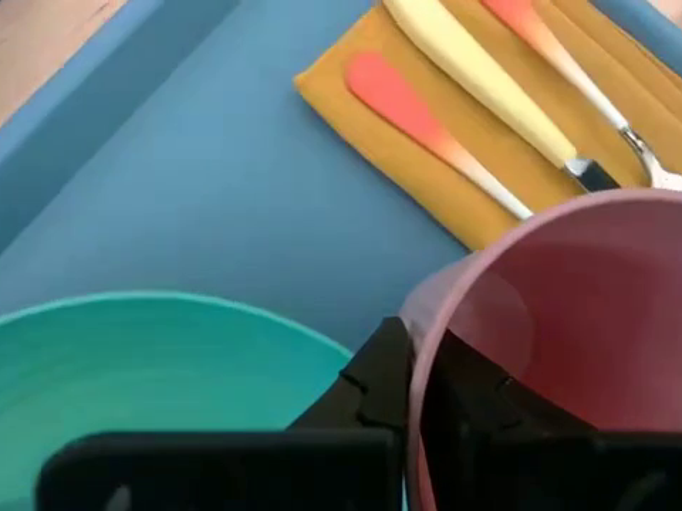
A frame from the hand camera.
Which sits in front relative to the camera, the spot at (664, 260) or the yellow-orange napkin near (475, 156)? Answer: the spot at (664, 260)
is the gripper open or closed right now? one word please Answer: closed
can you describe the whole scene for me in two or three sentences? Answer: a blue tray sits on a light wooden surface, with a folded yellow-orange cloth and some colorful-handled cutlery at the top right. there's a round teal dish at the lower left. a pink cup is at the lower right, with the black gripper's fingers at its rim.
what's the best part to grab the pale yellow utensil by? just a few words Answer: by its pale yellow handle
